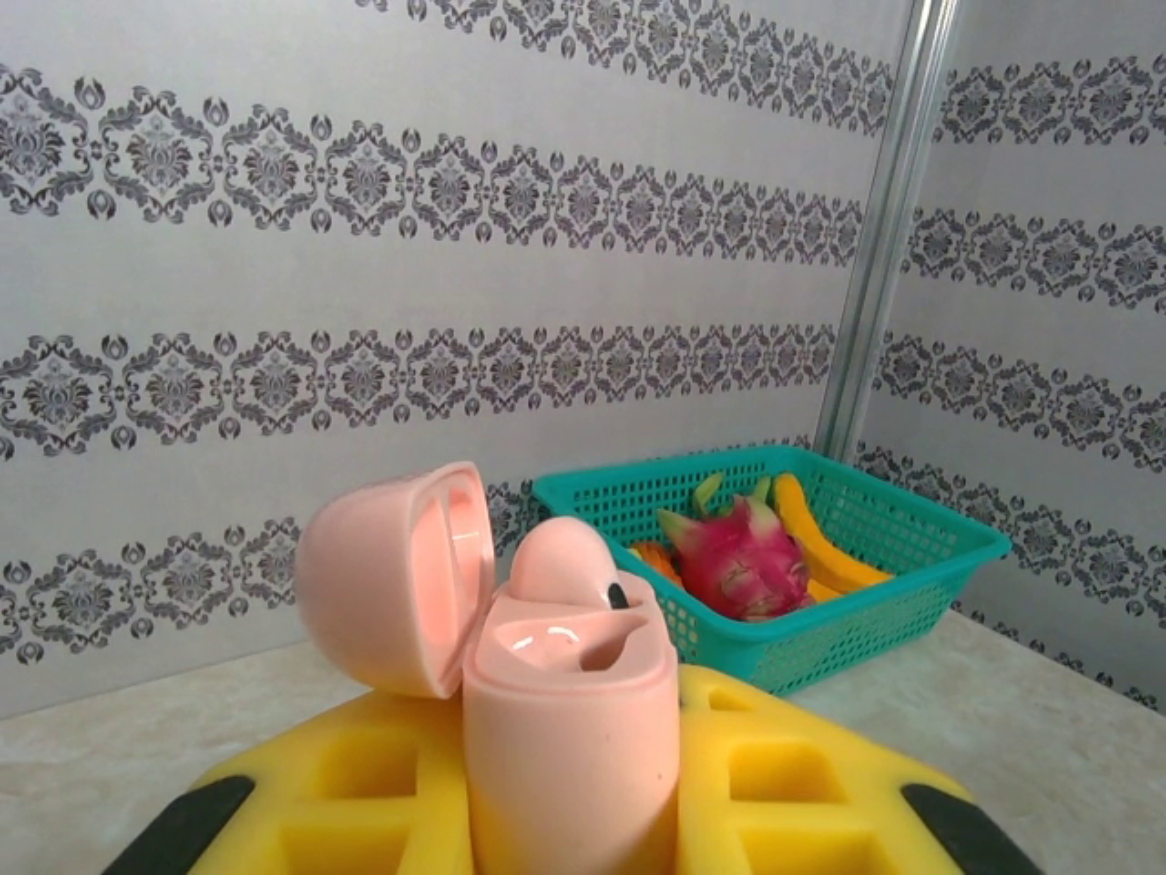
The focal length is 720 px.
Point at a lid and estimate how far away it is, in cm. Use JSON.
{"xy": [392, 573], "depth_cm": 6.1}
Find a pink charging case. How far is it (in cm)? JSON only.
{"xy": [567, 730], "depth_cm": 5.8}
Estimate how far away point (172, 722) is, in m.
0.450
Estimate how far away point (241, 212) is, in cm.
43.1
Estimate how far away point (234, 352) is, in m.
0.453
